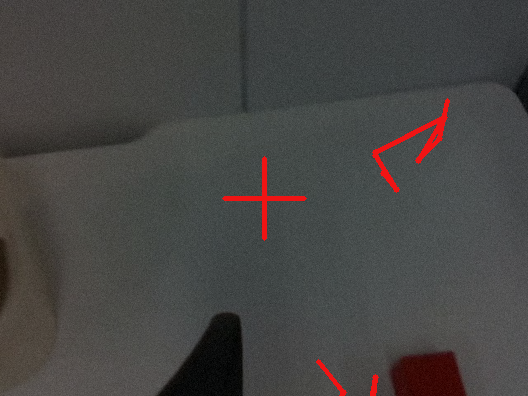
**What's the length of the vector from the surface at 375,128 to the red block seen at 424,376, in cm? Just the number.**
33.8

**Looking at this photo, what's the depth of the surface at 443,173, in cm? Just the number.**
63.2

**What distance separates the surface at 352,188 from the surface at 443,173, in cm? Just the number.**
11.7

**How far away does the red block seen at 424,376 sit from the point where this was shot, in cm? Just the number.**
45.3

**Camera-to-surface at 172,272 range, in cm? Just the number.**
56.4

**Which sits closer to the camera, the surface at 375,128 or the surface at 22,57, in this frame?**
surface at 22,57

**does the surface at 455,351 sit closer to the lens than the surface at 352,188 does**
yes

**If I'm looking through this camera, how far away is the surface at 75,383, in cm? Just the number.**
50.2

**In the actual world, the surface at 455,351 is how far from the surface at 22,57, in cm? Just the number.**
55.3

